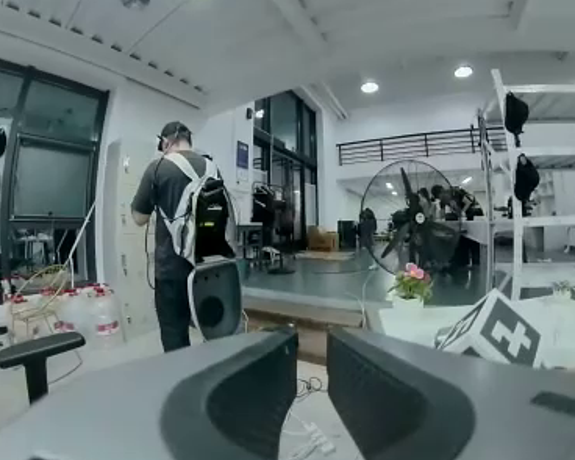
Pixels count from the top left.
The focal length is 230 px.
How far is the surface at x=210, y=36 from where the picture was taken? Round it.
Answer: approximately 1.9 m
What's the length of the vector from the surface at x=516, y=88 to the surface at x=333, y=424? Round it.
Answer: approximately 2.3 m
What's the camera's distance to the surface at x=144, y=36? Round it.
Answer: approximately 1.8 m
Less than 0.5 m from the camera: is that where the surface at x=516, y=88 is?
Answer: no
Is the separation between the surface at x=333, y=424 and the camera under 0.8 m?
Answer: no
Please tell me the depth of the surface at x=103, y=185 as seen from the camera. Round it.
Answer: approximately 2.1 m
